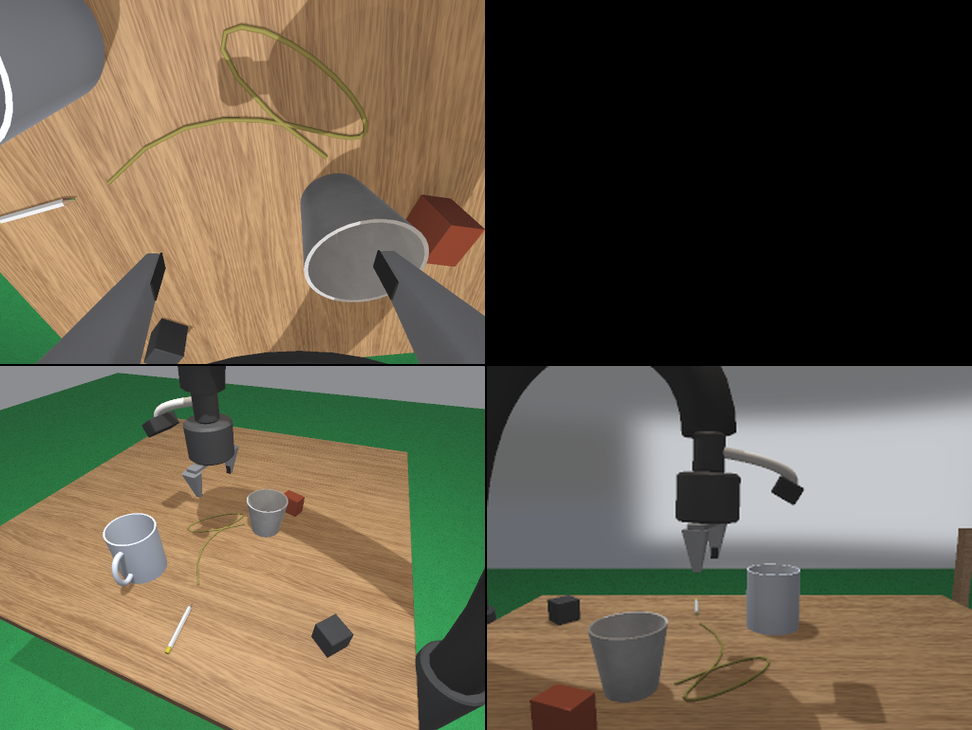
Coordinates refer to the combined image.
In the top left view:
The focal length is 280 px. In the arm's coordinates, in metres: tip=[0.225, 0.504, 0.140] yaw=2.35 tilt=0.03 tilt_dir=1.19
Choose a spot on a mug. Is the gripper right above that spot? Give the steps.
Mug: at (26, 51)
Going straight down, the gripper lands at: (251, 133)
Gap right in the image ≈ -0.107 m
Gap up in the image ≈ 0.081 m
Image right, in the arm's axes = (cos(yaw), sin(yaw)) = (cos(2.35), sin(2.35)) = (-0.703, 0.711)
Image up, in the arm's axes = (-sin(yaw), cos(yaw)) = (-0.711, -0.703)
Move = gap right * image right + gap up * image up = -0.107 * (-0.703, 0.711) + 0.081 * (-0.711, -0.703) = (0.018, -0.133) m
Goal = tip + move = (0.225, 0.504) + (0.018, -0.133) = (0.243, 0.371) m
Length of the move = sqrt(0.018^2 + (-0.133)^2) = 0.134 m
Lined up (within 0.02 m)? 0.134 >= 0.02, so no
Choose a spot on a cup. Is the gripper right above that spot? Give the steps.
Cup: at (355, 245)
Going straight down, the gripper lands at: (251, 133)
Gap right in the image ≈ 0.095 m
Gap up in the image ≈ -0.102 m
Image right, in the arm's axes = (cos(yaw), sin(yaw)) = (cos(2.35), sin(2.35)) = (-0.703, 0.711)
Image up, in the arm's axes = (-sin(yaw), cos(yaw)) = (-0.711, -0.703)
Move = gap right * image right + gap up * image up = 0.095 * (-0.703, 0.711) + (-0.102) * (-0.711, -0.703) = (0.006, 0.139) m
Goal = tip + move = (0.225, 0.504) + (0.006, 0.139) = (0.231, 0.643) m
Length of the move = sqrt(0.006^2 + 0.139^2) = 0.139 m
Lined up (within 0.02 m)? 0.139 >= 0.02, so no
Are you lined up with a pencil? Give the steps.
Pencil: at (30, 212)
Going straight down, the gripper lands at: (251, 133)
Gap right in the image ≈ -0.218 m
Gap up in the image ≈ -0.073 m
Image right, in the arm's axes = (cos(yaw), sin(yaw)) = (cos(2.35), sin(2.35)) = (-0.703, 0.711)
Image up, in the arm's axes = (-sin(yaw), cos(yaw)) = (-0.711, -0.703)
Move = gap right * image right + gap up * image up = -0.218 * (-0.703, 0.711) + (-0.073) * (-0.711, -0.703) = (0.205, -0.104) m
Goal = tip + move = (0.225, 0.504) + (0.205, -0.104) = (0.430, 0.400) m
Length of the move = sqrt(0.205^2 + (-0.104)^2) = 0.230 m
Lined up (within 0.02 m)? 0.230 >= 0.02, so no
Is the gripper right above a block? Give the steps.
Block: at (444, 229)
Going straight down, the gripper lands at: (251, 133)
Gap right in the image ≈ 0.161 m
Gap up in the image ≈ -0.075 m
Image right, in the arm's axes = (cos(yaw), sin(yaw)) = (cos(2.35), sin(2.35)) = (-0.703, 0.711)
Image up, in the arm's axes = (-sin(yaw), cos(yaw)) = (-0.711, -0.703)
Move = gap right * image right + gap up * image up = 0.161 * (-0.703, 0.711) + (-0.075) * (-0.711, -0.703) = (-0.060, 0.167) m
Goal = tip + move = (0.225, 0.504) + (-0.060, 0.167) = (0.165, 0.671) m
Length of the move = sqrt((-0.060)^2 + 0.167^2) = 0.177 m
Lined up (within 0.02 m)? 0.177 >= 0.02, so no
